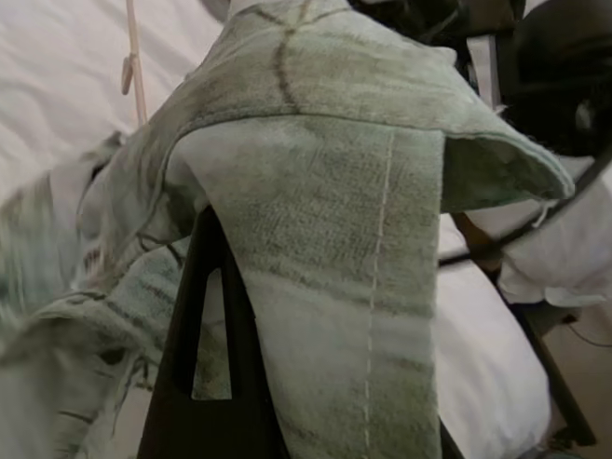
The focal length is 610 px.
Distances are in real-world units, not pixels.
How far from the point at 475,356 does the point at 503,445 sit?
9.8 centimetres

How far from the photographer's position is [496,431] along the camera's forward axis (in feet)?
2.139

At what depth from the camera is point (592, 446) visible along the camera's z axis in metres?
1.576

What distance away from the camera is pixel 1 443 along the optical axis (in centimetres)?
39.2

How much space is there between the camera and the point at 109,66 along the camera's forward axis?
0.566 m

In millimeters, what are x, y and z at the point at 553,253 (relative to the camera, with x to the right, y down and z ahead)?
(445, 46, 1193)

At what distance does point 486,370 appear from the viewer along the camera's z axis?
66.3 centimetres

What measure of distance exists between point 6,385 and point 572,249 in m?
1.031

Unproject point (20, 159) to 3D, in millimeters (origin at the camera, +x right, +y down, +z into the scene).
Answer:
(-240, -60, 479)

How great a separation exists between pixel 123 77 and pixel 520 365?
1.720 ft

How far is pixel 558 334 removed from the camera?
171.5cm

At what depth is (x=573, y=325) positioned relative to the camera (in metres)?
1.764

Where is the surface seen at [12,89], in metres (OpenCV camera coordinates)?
(-0.254, -0.122, 0.491)

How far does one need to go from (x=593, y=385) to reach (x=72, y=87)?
1599 millimetres

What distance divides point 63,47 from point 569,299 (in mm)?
1061

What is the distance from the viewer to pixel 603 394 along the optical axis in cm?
170.1

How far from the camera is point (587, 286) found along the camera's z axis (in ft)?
3.968
